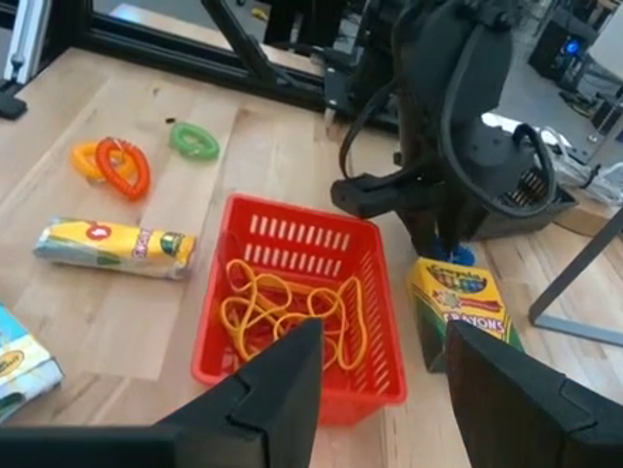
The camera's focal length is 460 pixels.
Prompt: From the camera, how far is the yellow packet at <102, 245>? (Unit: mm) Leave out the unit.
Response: 300

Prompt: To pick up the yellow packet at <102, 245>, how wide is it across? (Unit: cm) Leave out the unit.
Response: 3

